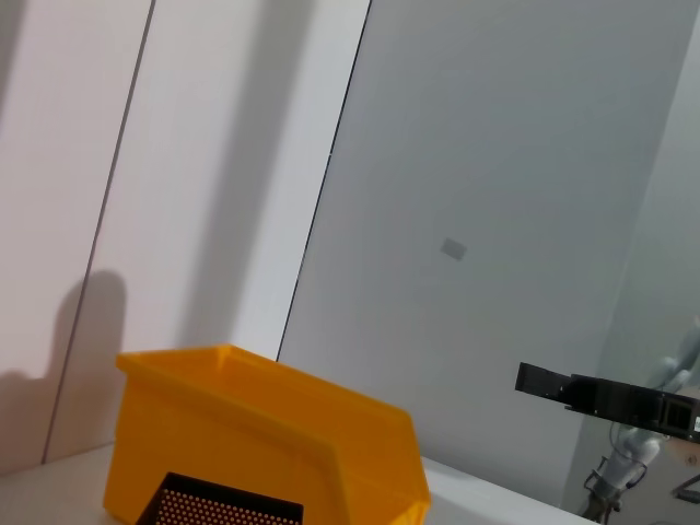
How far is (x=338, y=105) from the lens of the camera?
857 millimetres

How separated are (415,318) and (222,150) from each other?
1.158 feet

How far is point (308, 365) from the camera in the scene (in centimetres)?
91.0

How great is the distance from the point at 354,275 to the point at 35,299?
1.522 feet

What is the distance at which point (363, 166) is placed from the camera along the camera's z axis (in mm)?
868

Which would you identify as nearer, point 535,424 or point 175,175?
point 175,175

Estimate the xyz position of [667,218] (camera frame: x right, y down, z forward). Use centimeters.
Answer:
(113.9, -16.6, 235.8)

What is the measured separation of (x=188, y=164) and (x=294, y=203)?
9.06 inches

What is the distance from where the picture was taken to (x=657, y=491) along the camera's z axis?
2.124m

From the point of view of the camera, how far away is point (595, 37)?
2.567 ft

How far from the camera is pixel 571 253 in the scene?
802 mm

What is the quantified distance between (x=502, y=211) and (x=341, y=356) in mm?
283

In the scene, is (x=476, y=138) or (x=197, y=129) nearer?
(x=197, y=129)

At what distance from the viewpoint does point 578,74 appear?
2.587ft

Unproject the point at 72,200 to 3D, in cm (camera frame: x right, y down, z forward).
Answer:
(-19.7, -4.7, 49.0)

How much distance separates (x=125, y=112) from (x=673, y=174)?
2281mm

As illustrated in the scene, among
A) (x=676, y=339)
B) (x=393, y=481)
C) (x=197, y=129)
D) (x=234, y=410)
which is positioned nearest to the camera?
(x=234, y=410)

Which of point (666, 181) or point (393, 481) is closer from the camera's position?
point (393, 481)

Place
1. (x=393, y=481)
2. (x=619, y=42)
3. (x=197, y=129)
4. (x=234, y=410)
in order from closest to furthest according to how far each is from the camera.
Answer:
(x=234, y=410) → (x=393, y=481) → (x=197, y=129) → (x=619, y=42)

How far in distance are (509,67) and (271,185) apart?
324mm

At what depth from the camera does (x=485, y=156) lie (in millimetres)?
823

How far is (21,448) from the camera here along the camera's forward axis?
51.1 cm

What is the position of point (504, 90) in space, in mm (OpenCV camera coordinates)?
(197, -213, 814)
